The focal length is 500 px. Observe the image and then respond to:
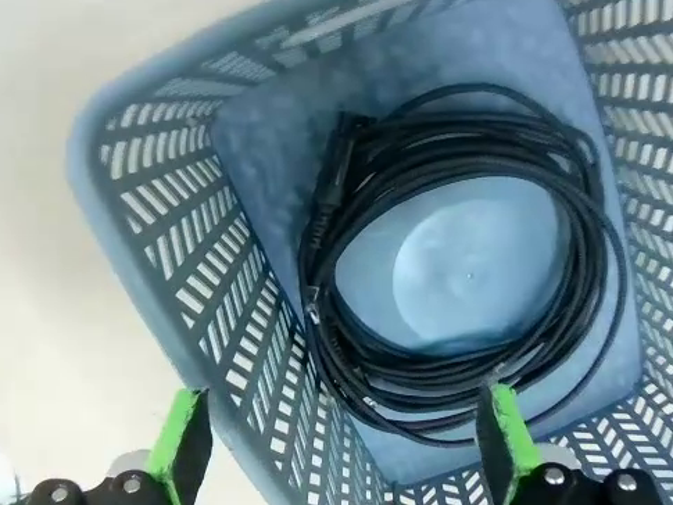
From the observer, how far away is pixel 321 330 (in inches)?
9.96

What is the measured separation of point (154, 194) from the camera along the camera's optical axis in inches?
6.77

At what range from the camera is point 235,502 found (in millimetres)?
344

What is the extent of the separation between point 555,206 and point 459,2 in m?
0.123

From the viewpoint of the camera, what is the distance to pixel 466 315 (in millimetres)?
285

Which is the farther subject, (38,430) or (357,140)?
(38,430)

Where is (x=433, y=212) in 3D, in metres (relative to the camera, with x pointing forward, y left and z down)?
(0.264, -0.052, -0.021)

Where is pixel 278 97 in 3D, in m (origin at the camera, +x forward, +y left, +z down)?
(0.243, 0.029, -0.078)

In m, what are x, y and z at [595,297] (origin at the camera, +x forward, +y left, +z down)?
(0.260, -0.148, 0.026)

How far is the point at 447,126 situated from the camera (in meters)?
0.230

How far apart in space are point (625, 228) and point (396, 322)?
148 mm

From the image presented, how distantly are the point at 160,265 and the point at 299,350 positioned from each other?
122 millimetres

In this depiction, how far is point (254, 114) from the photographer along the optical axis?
0.805 ft

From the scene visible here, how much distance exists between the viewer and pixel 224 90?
0.205m

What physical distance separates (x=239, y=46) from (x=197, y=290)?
0.089 metres

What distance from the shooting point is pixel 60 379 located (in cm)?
30.7

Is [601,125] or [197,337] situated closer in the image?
[197,337]

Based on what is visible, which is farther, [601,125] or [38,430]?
[38,430]

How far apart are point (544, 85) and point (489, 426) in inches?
7.59

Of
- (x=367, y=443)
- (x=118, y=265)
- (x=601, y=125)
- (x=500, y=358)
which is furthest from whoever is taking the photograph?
(x=367, y=443)

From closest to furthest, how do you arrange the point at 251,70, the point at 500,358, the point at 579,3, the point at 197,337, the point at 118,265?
the point at 118,265
the point at 197,337
the point at 251,70
the point at 579,3
the point at 500,358

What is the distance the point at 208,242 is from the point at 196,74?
80 millimetres

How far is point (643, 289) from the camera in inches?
10.35
